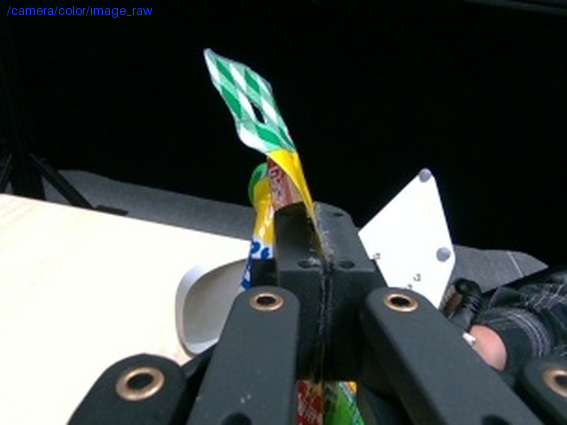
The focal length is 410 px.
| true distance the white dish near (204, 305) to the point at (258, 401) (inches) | 9.0 |
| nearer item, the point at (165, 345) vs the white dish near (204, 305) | white dish near (204, 305) |
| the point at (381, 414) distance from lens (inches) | 2.7 |
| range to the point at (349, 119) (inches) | 50.3 |
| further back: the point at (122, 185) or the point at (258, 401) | point at (122, 185) |
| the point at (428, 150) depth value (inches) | 51.1 |
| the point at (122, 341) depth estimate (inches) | 16.2 |
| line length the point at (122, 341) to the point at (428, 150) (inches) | 44.6 |
